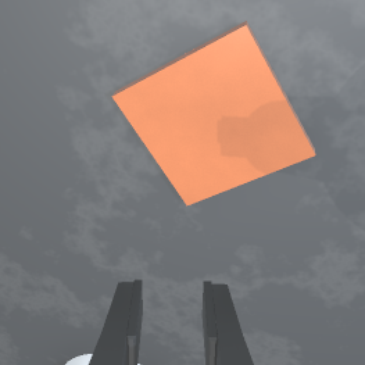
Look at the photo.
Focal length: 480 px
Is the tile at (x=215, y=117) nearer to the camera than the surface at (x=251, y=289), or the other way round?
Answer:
the tile at (x=215, y=117)
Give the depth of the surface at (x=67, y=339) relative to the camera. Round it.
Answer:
37 centimeters
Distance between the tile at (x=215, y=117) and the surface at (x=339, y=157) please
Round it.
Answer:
7 centimeters
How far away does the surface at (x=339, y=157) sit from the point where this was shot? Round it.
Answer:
25 centimeters
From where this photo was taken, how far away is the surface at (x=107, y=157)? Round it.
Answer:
27 centimeters
